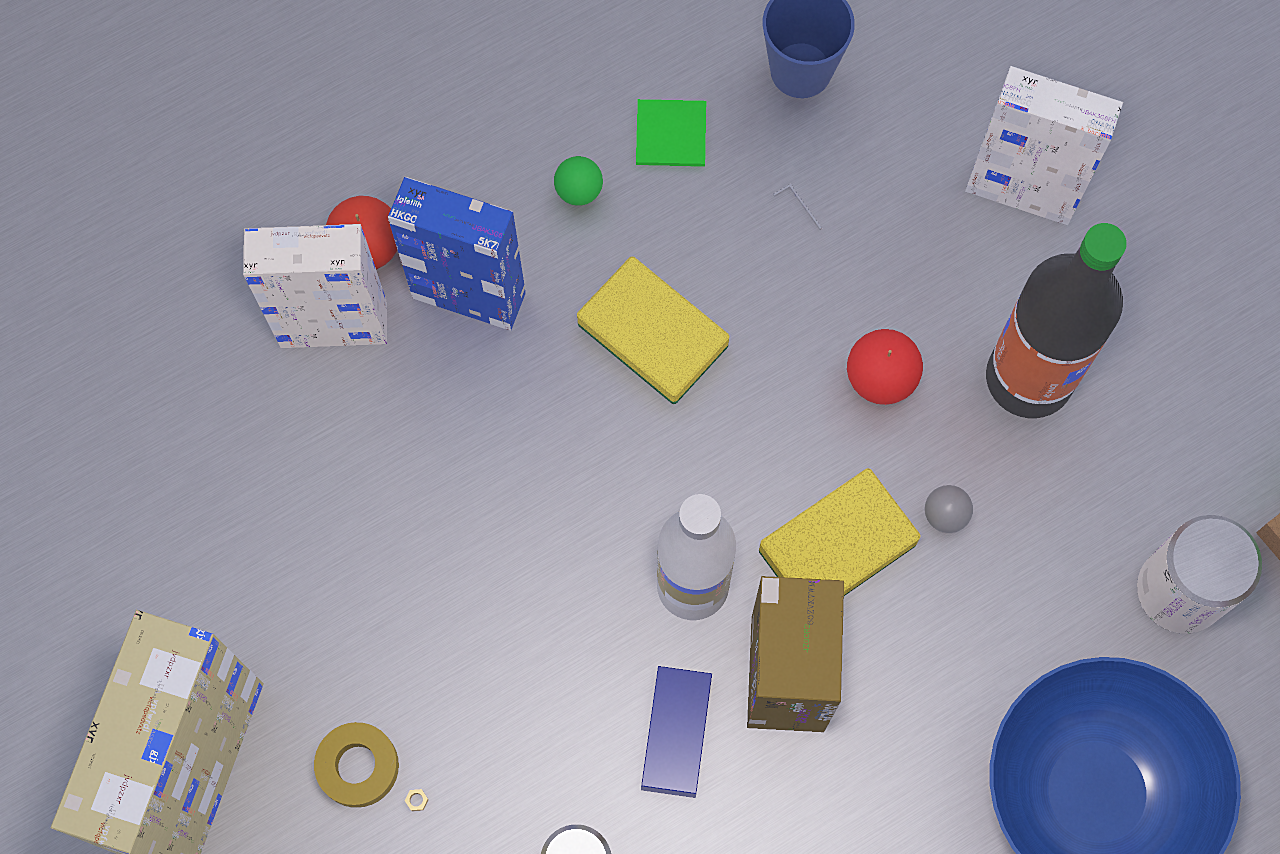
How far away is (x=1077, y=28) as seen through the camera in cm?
185.7

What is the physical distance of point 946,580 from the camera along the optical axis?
170.8 centimetres

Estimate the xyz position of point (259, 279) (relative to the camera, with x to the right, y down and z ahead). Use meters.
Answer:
(-0.298, -0.116, 1.614)

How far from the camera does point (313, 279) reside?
1.619 metres

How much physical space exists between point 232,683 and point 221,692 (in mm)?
25

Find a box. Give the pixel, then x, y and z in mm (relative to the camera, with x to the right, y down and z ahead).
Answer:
(316, 285), at (-256, -112, 1631)

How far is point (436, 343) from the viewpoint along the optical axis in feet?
5.807

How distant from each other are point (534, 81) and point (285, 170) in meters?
0.235

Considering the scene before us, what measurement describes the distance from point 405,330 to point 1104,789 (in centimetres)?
69.7

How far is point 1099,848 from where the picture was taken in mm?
1638

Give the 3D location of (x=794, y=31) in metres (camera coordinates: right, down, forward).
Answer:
(0.137, -0.352, 1.831)

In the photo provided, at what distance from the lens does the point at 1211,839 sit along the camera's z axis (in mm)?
1599

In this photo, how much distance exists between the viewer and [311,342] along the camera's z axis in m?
1.758

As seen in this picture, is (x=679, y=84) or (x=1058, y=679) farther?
(x=679, y=84)

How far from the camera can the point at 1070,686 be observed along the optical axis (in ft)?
5.395

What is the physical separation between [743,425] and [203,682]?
512 mm

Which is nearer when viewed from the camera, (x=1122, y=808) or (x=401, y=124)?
(x=1122, y=808)

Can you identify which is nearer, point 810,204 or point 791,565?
point 791,565
